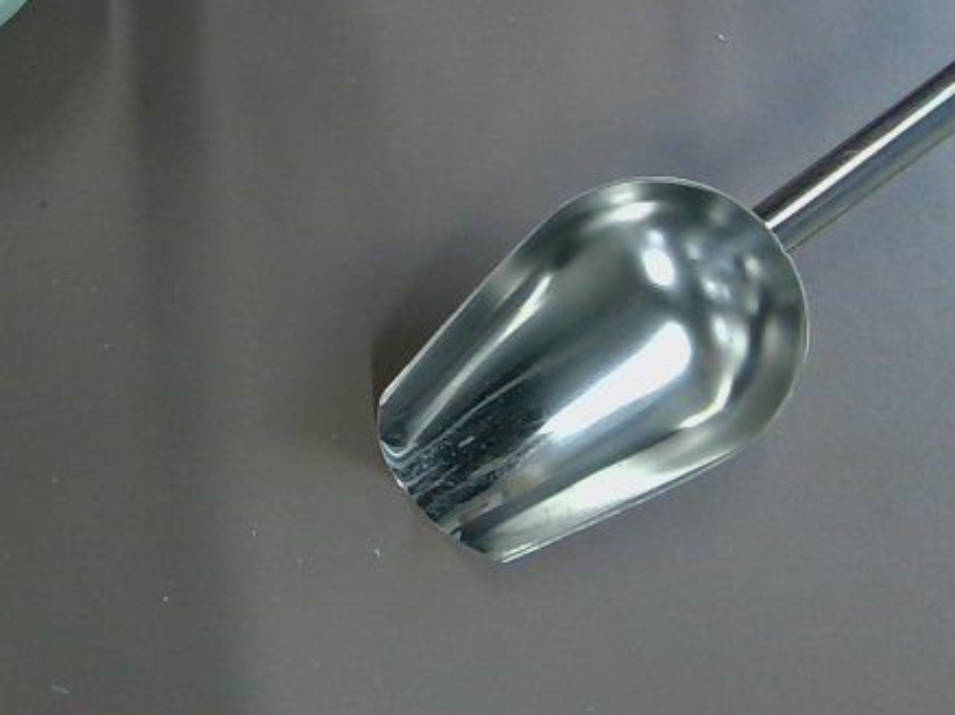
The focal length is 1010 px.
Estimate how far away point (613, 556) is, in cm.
35.9
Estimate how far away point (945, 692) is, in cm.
35.9
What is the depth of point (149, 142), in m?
0.364
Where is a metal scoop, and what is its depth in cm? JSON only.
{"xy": [631, 345], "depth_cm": 34.3}
